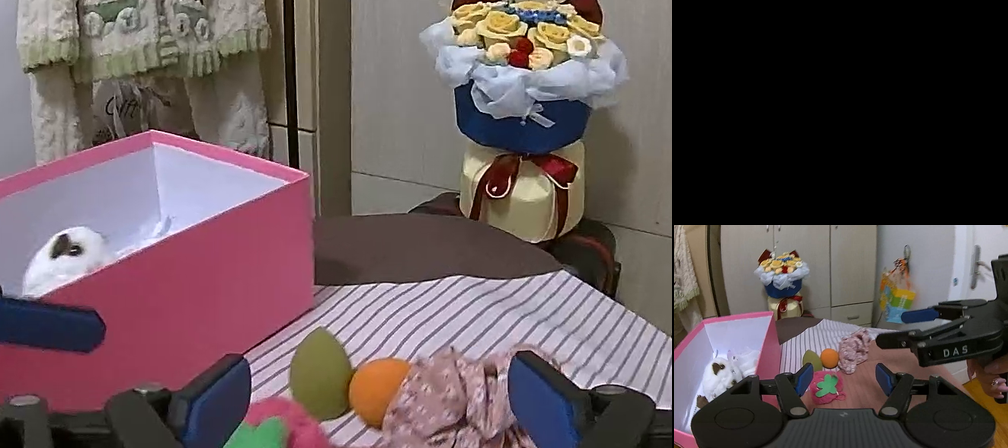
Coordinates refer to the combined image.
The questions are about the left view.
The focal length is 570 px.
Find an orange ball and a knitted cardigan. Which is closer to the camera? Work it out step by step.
Orange ball: at (379, 382), depth ≈ 31.8 cm
Knitted cardigan: at (142, 2), depth ≈ 99.2 cm
Comparison: 31.8 < 99.2
Closer: orange ball
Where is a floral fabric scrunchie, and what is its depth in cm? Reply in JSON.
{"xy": [458, 425], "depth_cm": 28.9}
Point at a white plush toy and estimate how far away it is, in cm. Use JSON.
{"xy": [69, 252], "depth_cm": 33.0}
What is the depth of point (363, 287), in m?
0.465
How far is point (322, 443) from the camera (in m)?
0.277
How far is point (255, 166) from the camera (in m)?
0.426
